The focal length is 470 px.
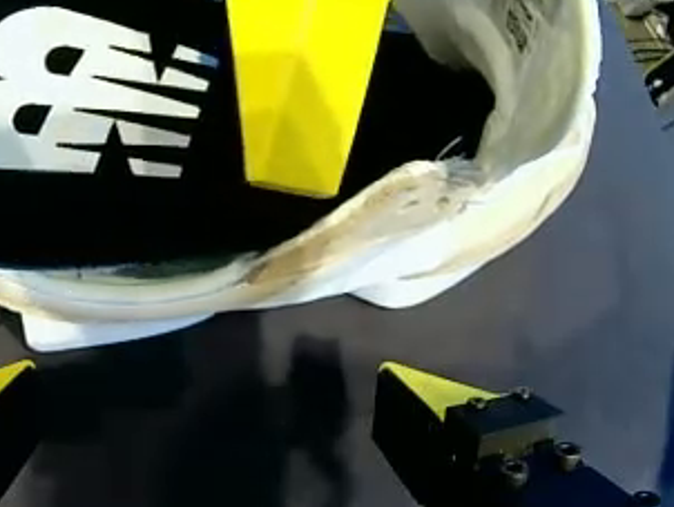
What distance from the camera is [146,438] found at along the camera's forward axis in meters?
0.171

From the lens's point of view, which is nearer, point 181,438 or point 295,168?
point 295,168

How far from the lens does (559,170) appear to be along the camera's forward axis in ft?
0.619

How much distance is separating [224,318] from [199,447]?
0.184 feet

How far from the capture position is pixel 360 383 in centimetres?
20.5

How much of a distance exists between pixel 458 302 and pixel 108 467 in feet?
0.570

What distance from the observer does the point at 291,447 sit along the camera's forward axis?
0.624 ft

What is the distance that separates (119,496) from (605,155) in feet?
1.127

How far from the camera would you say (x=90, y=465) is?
0.529ft

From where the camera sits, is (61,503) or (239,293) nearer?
(239,293)

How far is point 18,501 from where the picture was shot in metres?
0.147

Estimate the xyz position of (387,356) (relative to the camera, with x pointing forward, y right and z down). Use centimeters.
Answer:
(21.1, 2.4, 4.6)

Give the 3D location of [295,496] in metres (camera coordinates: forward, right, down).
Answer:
(0.187, -0.012, 0.106)

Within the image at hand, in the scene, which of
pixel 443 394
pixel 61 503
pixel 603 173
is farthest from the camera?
pixel 603 173

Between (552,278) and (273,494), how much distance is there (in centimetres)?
18.2

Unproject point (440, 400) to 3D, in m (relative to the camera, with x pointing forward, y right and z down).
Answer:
(0.096, 0.023, 0.031)

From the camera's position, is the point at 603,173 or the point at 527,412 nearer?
the point at 527,412

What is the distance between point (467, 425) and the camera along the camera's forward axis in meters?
0.079

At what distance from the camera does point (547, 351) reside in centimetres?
24.2

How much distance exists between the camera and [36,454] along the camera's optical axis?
15.4 centimetres

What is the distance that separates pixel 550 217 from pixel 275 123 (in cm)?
23.5

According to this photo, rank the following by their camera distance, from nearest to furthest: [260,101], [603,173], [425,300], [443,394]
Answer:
[260,101], [443,394], [425,300], [603,173]

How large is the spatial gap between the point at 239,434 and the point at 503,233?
13.2 cm
